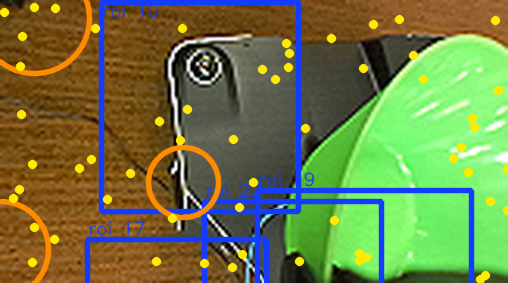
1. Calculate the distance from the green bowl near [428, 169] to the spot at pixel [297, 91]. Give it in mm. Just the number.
332
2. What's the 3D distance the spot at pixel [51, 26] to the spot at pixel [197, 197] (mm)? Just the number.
593
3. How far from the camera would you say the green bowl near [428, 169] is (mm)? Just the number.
197
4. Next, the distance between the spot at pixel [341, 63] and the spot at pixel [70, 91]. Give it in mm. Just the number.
626
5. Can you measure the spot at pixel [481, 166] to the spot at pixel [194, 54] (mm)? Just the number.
408
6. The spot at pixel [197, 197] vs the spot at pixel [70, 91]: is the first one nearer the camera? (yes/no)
yes
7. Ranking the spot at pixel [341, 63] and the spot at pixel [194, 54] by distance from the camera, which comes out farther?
spot at pixel [341, 63]
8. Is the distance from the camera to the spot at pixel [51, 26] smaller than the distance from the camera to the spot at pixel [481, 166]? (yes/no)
no
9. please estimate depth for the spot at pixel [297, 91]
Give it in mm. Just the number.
508
